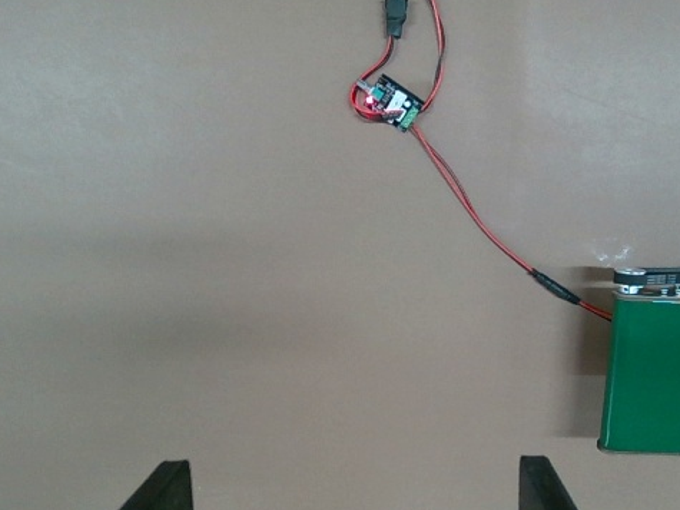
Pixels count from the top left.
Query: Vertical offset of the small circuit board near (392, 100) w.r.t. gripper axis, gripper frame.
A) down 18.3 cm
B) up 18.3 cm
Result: B
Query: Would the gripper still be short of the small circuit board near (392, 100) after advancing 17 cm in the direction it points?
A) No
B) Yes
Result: B
